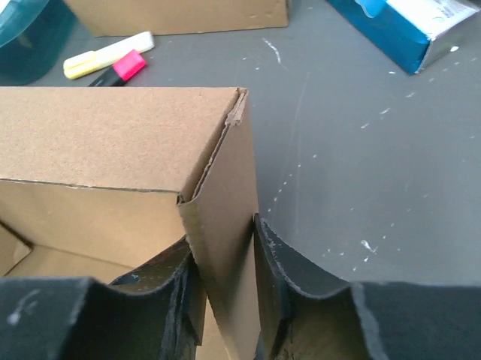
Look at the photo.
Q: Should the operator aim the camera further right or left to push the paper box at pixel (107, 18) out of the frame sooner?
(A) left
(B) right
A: (B) right
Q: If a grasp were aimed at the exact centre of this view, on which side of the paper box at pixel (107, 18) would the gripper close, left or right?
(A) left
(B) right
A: (B) right
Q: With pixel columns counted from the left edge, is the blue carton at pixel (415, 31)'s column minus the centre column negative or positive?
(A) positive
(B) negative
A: (A) positive
